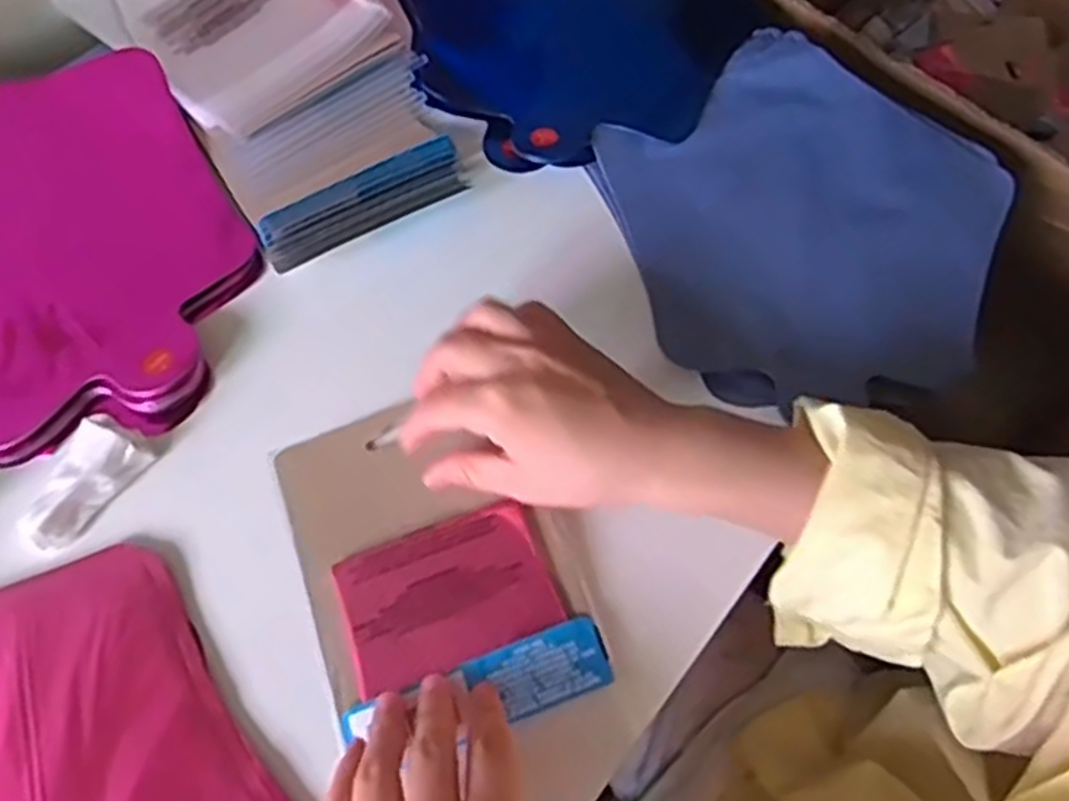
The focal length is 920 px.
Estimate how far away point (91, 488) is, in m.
0.410
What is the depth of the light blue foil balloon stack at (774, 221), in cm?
51.5
